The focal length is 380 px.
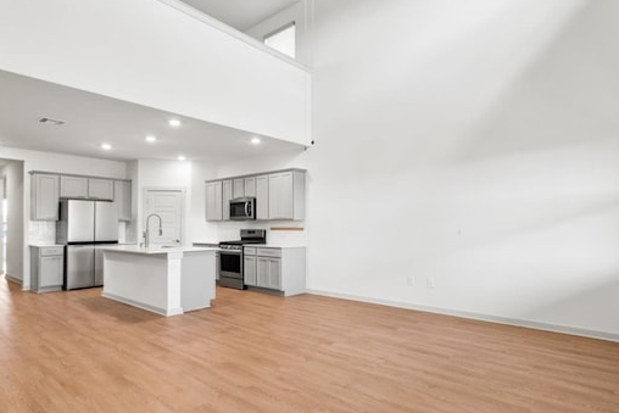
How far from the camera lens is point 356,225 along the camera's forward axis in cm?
618

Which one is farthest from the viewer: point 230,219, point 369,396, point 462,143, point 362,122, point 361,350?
point 230,219

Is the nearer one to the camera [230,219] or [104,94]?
[104,94]

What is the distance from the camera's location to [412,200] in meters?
5.50

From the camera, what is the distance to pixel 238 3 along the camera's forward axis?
7613 millimetres

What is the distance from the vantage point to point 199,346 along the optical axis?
3755mm

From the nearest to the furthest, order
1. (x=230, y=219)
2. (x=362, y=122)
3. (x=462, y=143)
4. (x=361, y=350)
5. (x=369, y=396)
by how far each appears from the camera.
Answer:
1. (x=369, y=396)
2. (x=361, y=350)
3. (x=462, y=143)
4. (x=362, y=122)
5. (x=230, y=219)

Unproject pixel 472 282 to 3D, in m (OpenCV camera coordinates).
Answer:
(2.12, 0.98, 4.84)

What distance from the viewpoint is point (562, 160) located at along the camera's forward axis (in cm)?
421

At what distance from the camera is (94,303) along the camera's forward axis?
5.88 m

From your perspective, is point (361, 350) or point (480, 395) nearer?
point (480, 395)

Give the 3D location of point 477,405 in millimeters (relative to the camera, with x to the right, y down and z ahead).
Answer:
(1133, 1342, 2478)

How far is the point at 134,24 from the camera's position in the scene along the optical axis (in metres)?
4.44

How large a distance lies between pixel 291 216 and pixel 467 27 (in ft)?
12.8

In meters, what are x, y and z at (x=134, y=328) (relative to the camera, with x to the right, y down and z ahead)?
(-2.04, 1.43, 4.45)

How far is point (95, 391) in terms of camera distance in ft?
8.97

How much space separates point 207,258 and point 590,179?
487 cm

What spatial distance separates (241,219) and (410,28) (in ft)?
15.0

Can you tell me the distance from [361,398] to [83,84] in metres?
4.00

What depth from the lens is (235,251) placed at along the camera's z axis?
7354mm

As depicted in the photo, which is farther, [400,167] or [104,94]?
[400,167]

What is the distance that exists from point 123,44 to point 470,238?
4.72 meters

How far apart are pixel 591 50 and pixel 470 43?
140 centimetres
